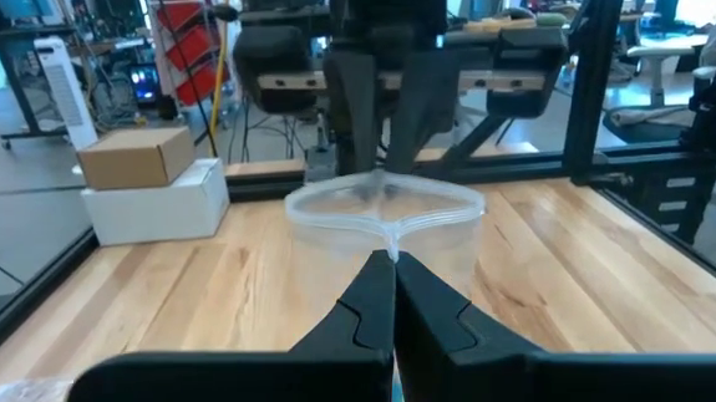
With point <354, 81> set to zero depth, point <272, 167> sits at 53 cm.
Point <57, 239> sits 217 cm from the camera.
The estimated distance from point <354, 81> to point <193, 294> is 33 cm.
The estimated depth of point <193, 294> from the camera is 44 cm.
The z-distance from the camera to point <260, 49> is 23 cm.
Point <24, 224> lies at roughly 235 cm from the camera.
